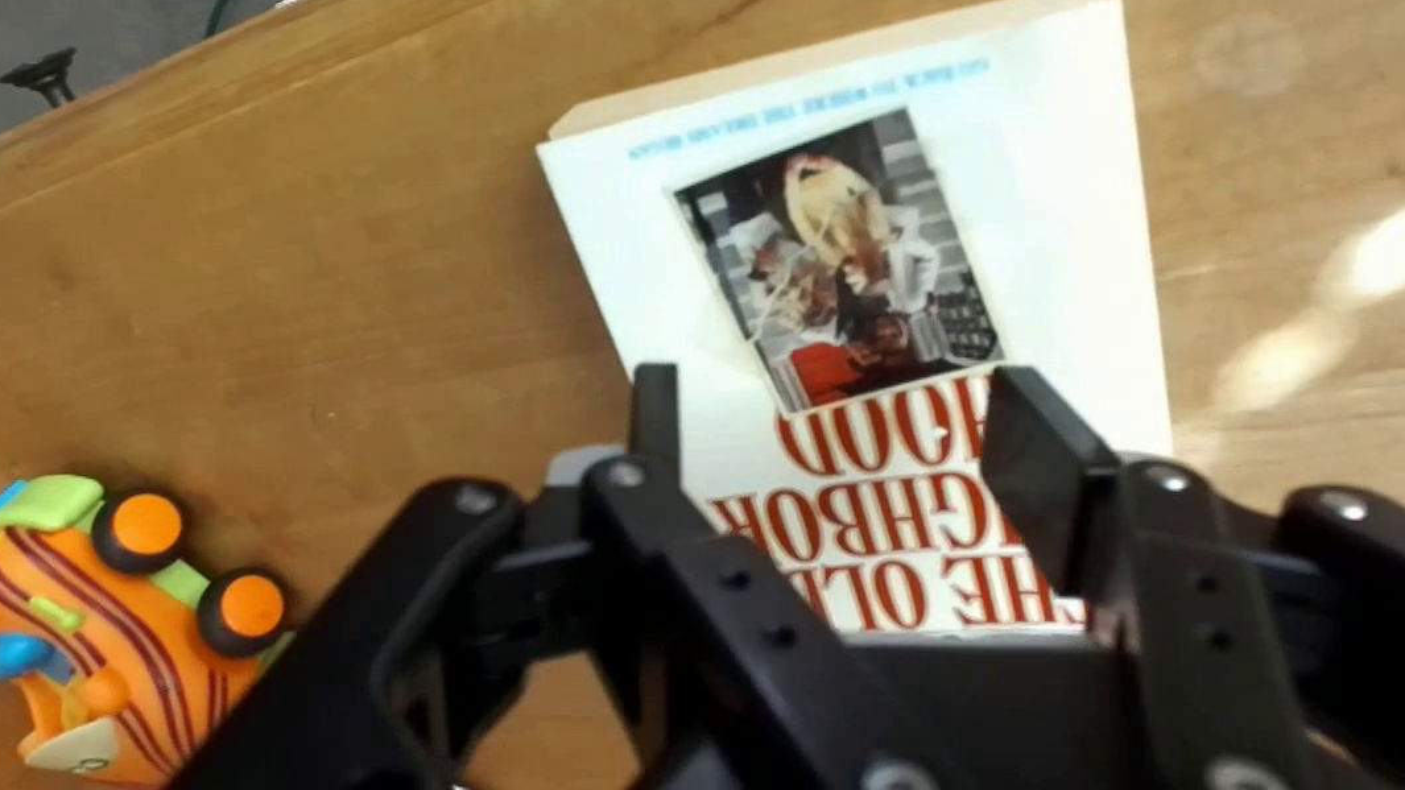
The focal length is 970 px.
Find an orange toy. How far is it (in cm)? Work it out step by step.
Pixel: (106, 631)
Edges: (29, 717), (182, 512)
Size in the image = √((182 - 29)² + (717 - 512)²) = 256 px
Real size ≈ 8.8 cm
Distance from the camera = focal length × real size / size in the image = 970 × 8.8 / 256 = 33.3 cm
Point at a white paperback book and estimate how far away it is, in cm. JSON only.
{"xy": [1056, 182], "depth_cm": 17.1}
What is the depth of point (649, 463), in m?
0.127
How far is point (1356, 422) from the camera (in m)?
0.199
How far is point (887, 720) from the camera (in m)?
0.075
